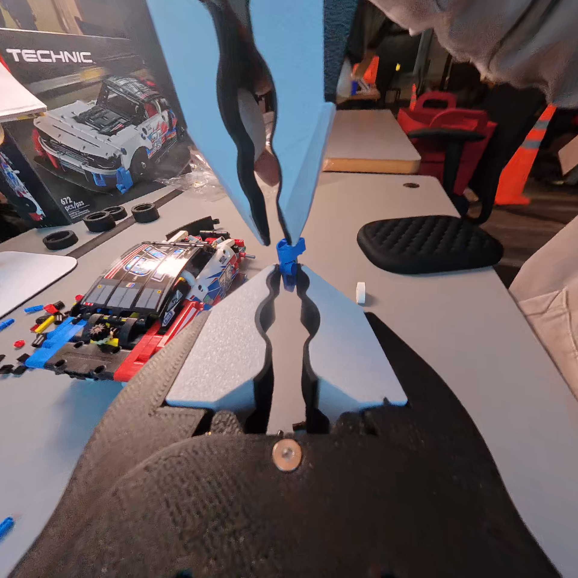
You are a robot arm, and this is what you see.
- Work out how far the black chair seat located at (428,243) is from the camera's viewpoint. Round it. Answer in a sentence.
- In camera coordinates, the black chair seat located at (428,243) has a depth of 0.33 meters.
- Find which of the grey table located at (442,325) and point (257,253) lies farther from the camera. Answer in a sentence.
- Out of the grey table located at (442,325) and point (257,253), the one further from the camera is point (257,253).
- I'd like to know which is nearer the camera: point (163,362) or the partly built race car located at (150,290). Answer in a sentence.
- Out of point (163,362) and the partly built race car located at (150,290), closest to the camera is point (163,362).
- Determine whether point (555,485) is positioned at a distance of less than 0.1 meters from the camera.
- no
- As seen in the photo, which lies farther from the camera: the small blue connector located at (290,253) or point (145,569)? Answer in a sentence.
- When the small blue connector located at (290,253) and point (145,569) are compared by camera distance, the farther is the small blue connector located at (290,253).
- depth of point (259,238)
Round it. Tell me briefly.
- Measured from the camera, point (259,238) is 0.13 meters away.
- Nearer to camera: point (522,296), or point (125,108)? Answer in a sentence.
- Of the two, point (522,296) and point (125,108), the one nearest the camera is point (522,296).
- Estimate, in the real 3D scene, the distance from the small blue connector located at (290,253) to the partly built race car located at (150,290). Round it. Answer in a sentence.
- From the small blue connector located at (290,253) to the partly built race car located at (150,290) it is 0.14 meters.
